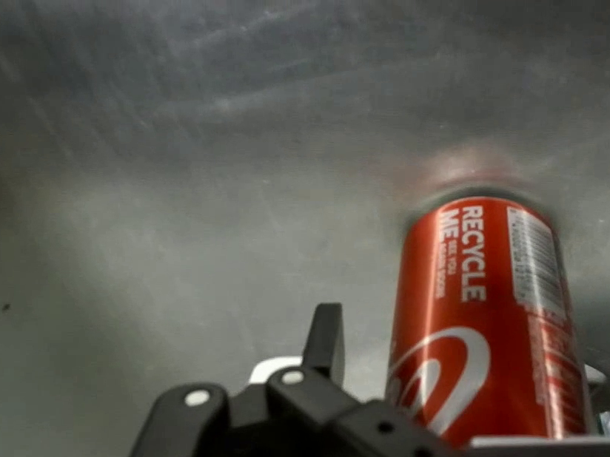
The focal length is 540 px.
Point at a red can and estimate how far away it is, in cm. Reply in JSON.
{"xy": [485, 296], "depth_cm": 14.6}
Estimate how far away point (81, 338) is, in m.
0.192
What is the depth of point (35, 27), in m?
0.147
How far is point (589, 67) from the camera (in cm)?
15.0
